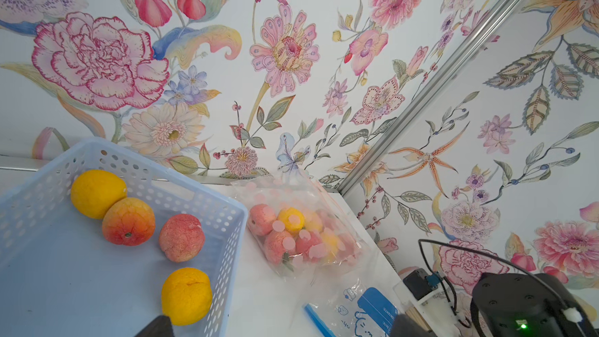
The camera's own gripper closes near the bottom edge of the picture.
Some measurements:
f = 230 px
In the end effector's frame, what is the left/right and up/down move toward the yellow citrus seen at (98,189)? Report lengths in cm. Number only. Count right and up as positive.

-24.8, -4.0

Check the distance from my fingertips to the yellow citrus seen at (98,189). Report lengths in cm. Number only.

33.2

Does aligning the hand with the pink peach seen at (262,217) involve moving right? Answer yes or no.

no

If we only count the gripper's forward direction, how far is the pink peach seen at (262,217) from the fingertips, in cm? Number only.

33.2

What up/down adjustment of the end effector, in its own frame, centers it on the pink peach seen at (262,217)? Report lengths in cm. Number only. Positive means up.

-15.0

